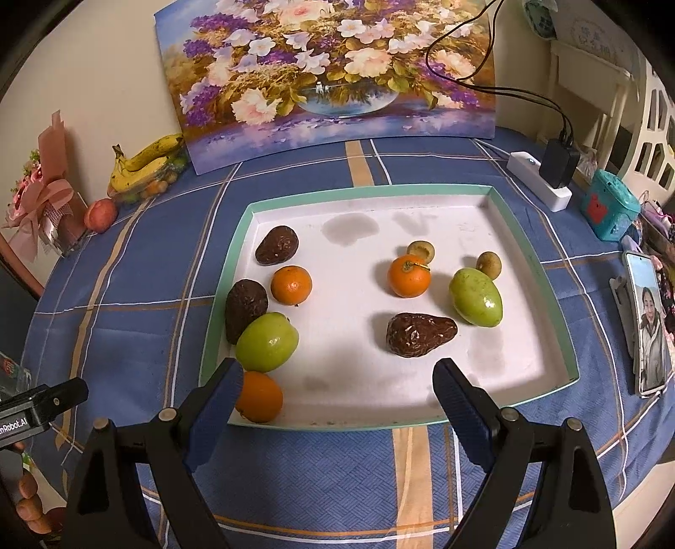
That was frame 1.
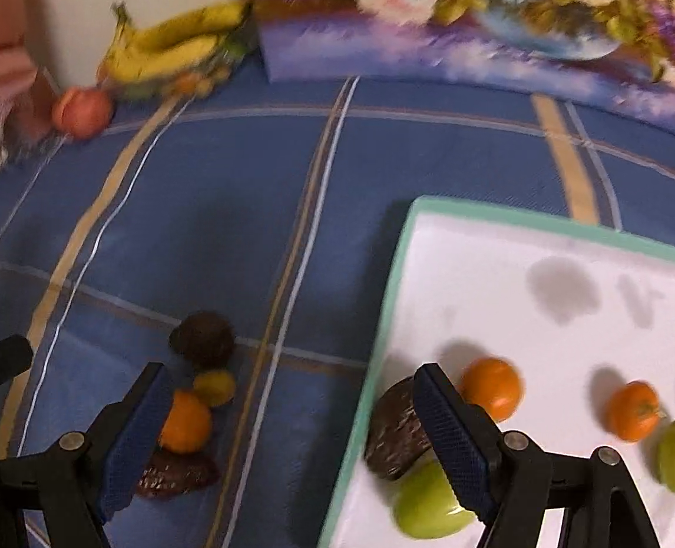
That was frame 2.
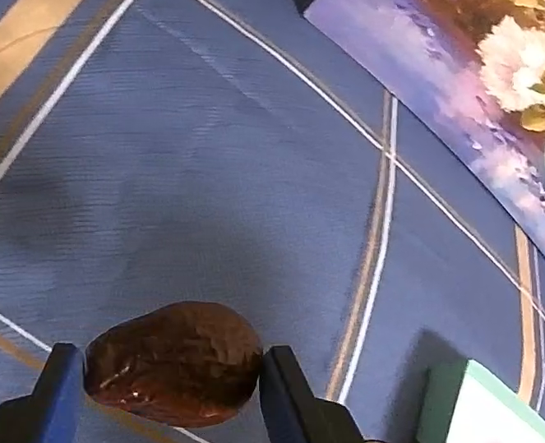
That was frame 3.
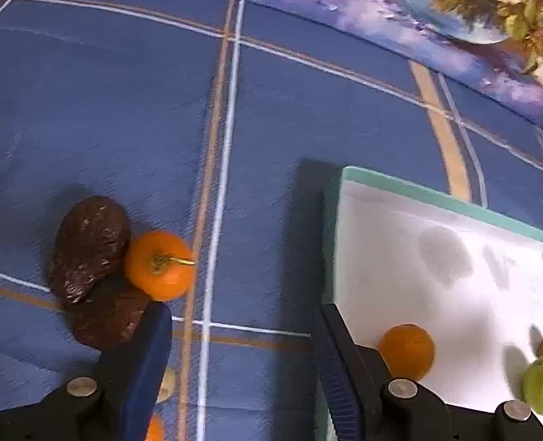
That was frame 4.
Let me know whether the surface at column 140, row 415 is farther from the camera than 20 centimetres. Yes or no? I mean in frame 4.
no

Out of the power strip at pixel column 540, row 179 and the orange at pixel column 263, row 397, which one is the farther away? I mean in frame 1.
the power strip

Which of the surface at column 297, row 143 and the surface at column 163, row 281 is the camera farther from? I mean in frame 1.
the surface at column 297, row 143

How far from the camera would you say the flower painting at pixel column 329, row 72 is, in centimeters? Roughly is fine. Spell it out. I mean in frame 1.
thirty-one centimetres

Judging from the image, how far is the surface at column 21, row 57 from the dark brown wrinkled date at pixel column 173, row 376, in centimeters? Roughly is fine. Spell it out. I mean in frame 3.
seventeen centimetres

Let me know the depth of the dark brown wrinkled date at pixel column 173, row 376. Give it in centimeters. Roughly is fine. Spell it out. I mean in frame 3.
eleven centimetres

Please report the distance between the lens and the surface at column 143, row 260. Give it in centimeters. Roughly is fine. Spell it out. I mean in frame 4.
eighteen centimetres

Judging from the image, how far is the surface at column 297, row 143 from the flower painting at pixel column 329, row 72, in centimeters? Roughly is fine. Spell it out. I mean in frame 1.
fourteen centimetres

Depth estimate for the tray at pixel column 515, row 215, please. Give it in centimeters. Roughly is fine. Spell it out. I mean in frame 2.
twenty-one centimetres

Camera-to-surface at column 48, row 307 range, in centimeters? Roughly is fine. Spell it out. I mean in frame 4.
eighteen centimetres

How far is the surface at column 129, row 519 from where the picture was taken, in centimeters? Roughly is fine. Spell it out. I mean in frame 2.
sixteen centimetres

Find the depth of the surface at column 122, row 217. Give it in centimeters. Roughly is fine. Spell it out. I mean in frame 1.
forty-one centimetres

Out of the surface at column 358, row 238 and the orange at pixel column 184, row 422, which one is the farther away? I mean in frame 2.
the surface at column 358, row 238

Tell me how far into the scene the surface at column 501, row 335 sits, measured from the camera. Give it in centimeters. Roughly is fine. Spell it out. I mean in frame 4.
twenty-eight centimetres

